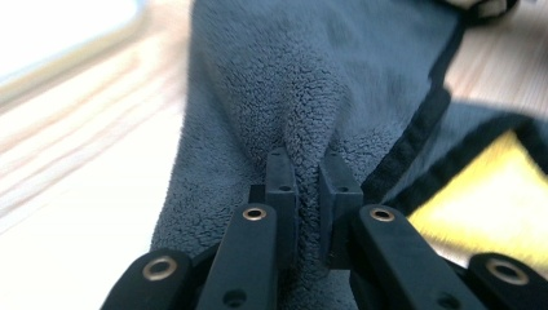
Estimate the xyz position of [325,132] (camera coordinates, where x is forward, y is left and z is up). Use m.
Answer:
(0.111, -0.020, 0.009)

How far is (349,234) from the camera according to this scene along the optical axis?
7.9 cm

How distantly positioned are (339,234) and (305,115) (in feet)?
0.17

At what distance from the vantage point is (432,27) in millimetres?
216

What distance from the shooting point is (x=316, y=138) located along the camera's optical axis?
0.11 meters

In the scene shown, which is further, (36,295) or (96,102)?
(96,102)

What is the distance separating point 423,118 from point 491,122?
0.04 meters

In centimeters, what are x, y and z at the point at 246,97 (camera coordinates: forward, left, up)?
(12.8, 1.3, 2.6)

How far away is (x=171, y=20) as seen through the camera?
0.611 feet

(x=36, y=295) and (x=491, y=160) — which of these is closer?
(x=36, y=295)

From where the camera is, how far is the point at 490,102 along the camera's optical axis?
0.19m

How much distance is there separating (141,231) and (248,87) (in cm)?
7.8

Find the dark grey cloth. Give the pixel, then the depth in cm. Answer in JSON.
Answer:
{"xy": [310, 97], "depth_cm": 11.9}

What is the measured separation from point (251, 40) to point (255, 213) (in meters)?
0.10

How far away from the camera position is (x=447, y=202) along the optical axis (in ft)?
0.46

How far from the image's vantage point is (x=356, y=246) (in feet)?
0.24

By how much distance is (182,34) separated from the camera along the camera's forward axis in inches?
7.09

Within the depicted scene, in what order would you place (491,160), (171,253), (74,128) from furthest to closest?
(491,160) > (74,128) > (171,253)
